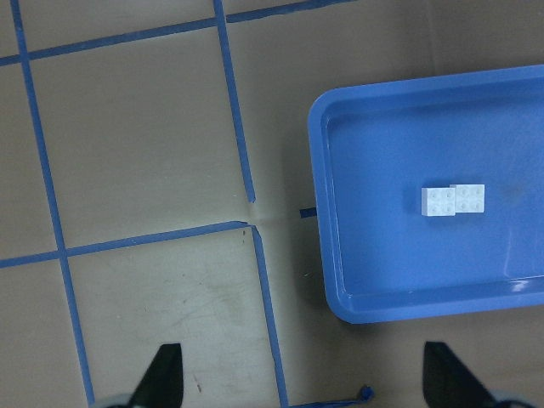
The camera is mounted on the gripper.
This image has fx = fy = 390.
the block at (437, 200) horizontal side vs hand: Right.
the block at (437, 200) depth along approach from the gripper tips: 295 mm.
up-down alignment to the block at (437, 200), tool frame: Up by 31 mm.
